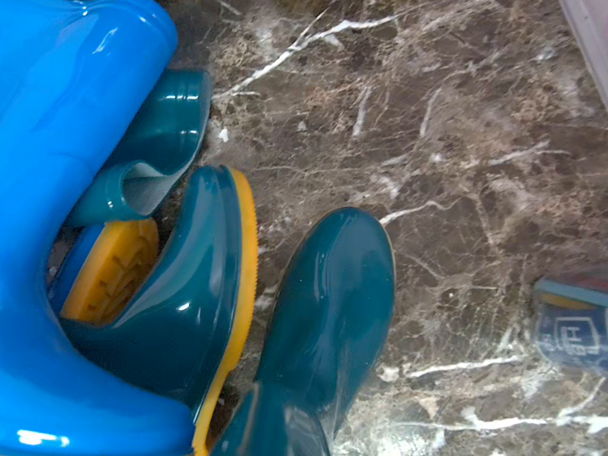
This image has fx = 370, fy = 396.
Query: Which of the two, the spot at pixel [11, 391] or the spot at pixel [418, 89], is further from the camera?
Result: The spot at pixel [418, 89].
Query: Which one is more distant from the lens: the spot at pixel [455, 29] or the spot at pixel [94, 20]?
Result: The spot at pixel [455, 29].
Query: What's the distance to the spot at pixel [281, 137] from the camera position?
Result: 326 mm.
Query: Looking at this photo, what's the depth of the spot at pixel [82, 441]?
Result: 129 mm.
